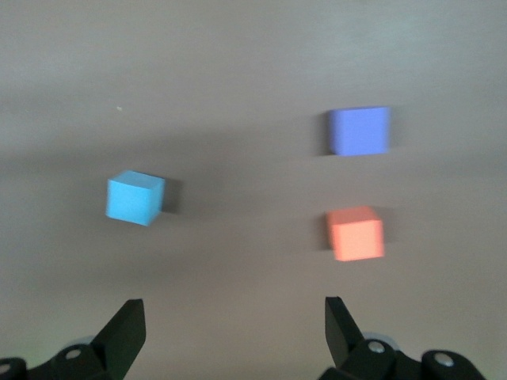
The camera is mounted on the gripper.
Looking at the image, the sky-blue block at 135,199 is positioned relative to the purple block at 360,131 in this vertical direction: down.
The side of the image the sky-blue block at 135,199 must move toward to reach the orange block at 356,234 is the right.
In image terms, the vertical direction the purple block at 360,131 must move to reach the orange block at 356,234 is down.
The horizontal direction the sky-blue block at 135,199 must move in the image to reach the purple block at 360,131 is right.
